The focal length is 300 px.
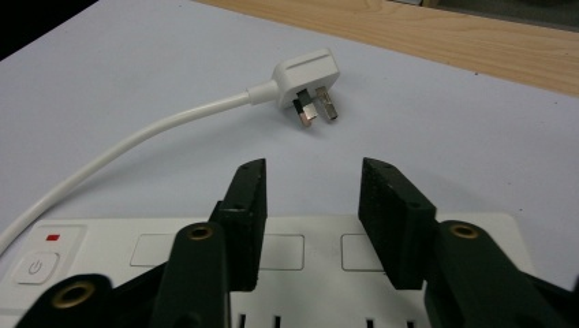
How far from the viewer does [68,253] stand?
0.428 ft

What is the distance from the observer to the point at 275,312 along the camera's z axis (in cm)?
10.4

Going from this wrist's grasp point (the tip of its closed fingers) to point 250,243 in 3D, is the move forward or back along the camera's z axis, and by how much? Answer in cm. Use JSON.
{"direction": "back", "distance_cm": 4.0}

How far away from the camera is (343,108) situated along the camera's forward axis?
0.19 metres

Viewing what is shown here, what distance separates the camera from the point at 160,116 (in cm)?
21.4

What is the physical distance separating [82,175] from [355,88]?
0.18m

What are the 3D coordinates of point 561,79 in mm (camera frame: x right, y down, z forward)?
(182, -56, 197)

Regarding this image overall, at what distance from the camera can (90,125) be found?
0.22m

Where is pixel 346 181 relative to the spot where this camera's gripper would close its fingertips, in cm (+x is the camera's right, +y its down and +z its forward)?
(2.1, 0.3, 4.5)

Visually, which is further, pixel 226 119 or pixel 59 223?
pixel 226 119

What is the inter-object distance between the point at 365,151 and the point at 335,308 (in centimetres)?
9.0

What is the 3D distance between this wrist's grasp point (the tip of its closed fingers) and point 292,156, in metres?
0.06

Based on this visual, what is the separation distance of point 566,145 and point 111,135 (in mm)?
273

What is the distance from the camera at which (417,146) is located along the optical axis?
0.532 feet

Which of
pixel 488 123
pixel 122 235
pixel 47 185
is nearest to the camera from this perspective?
pixel 122 235

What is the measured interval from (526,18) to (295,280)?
4.769 feet

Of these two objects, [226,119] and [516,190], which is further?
[226,119]

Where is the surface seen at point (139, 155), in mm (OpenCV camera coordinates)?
(-98, -6, 195)

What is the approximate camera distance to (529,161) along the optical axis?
146 mm

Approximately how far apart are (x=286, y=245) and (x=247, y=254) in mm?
46

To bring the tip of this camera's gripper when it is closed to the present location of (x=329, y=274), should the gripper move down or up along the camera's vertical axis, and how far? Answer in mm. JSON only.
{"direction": "down", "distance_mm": 34}

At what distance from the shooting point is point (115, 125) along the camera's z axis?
0.22 meters

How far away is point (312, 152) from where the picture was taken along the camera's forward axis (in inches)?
6.77

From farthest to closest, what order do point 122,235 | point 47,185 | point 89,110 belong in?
1. point 89,110
2. point 47,185
3. point 122,235

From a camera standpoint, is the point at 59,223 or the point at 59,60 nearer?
the point at 59,223

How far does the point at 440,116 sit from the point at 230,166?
12.6 cm

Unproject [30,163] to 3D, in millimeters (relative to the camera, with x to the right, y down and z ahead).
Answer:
(-184, 0, 209)
